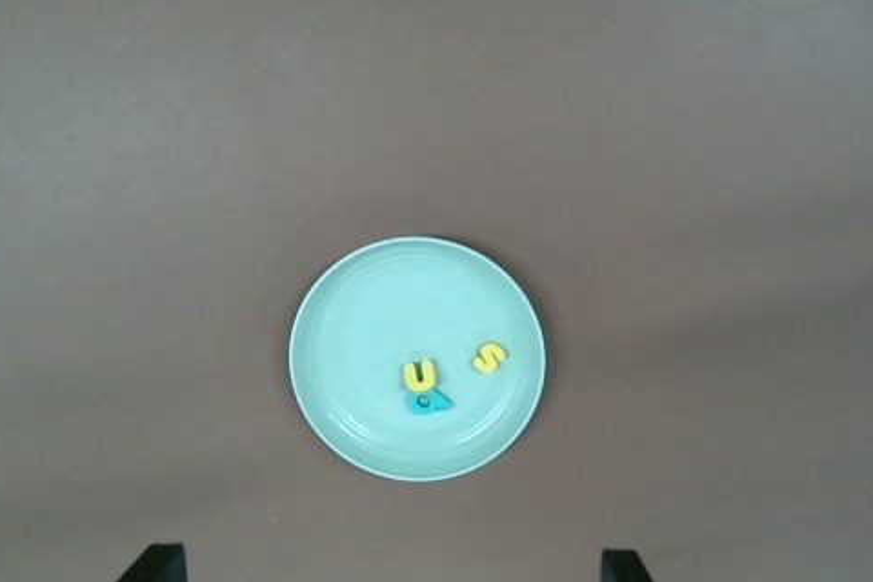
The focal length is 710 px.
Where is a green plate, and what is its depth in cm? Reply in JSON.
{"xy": [346, 333], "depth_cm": 56.0}
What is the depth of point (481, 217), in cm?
53.9
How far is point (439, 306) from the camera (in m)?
0.554
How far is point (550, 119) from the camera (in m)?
0.521
